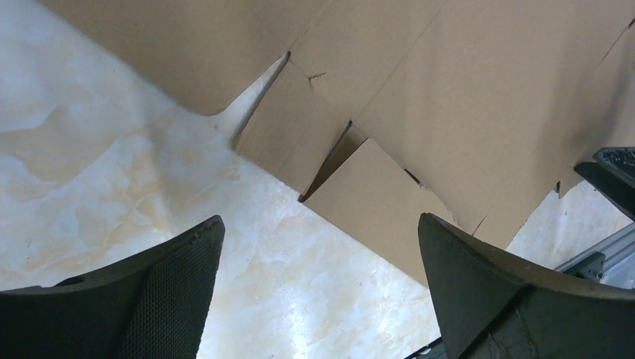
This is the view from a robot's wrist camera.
Judging by eye, the point at (13, 123) is 0.130 m from the camera.
The distance from the camera to the point at (300, 43) is 0.182 m.
In this photo, of the point at (25, 96) and the point at (526, 99), the more distant one is the point at (526, 99).
